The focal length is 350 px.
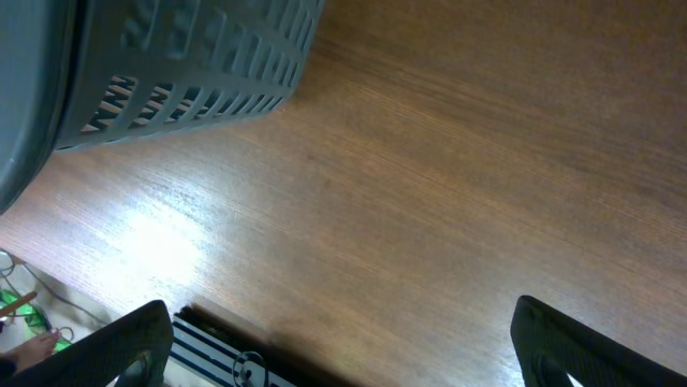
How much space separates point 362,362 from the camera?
1.247 feet

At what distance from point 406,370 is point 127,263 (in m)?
0.355

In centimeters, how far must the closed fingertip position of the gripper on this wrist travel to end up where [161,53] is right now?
11.7

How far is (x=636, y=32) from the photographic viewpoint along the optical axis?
281mm

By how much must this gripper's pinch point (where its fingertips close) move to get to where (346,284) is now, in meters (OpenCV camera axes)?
(0.003, 0.062, 0.274)

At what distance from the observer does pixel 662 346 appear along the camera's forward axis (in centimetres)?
31.3

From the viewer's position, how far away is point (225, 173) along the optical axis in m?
0.379

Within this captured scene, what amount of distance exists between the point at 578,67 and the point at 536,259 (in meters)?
0.173

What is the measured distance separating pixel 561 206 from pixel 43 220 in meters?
0.600

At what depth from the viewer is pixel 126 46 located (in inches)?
4.47

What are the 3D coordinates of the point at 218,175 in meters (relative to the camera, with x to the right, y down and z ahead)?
(-0.138, -0.020, 0.381)

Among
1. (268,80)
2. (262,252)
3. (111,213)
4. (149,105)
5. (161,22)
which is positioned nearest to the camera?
(161,22)

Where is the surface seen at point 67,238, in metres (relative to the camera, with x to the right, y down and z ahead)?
(-0.356, 0.056, 0.442)

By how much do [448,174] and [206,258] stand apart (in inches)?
11.13

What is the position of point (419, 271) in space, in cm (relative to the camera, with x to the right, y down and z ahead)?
(7.5, 7.7, 35.0)

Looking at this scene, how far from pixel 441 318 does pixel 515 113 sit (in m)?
0.210

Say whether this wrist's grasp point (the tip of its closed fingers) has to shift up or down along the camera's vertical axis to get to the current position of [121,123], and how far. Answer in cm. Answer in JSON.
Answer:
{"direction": "up", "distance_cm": 6.2}

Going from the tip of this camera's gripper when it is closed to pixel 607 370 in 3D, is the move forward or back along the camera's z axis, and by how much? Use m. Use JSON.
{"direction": "back", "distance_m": 0.033}

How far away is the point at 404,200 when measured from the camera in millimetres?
343

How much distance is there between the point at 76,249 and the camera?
44.2 cm

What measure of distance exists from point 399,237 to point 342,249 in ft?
0.199

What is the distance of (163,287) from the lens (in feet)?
1.384

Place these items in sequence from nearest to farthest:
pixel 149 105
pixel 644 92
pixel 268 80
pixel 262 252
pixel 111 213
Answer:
pixel 149 105
pixel 268 80
pixel 644 92
pixel 262 252
pixel 111 213

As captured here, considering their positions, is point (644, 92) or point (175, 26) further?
point (644, 92)

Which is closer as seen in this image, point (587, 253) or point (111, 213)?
point (587, 253)

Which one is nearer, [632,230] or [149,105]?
[149,105]

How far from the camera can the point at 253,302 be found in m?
0.398
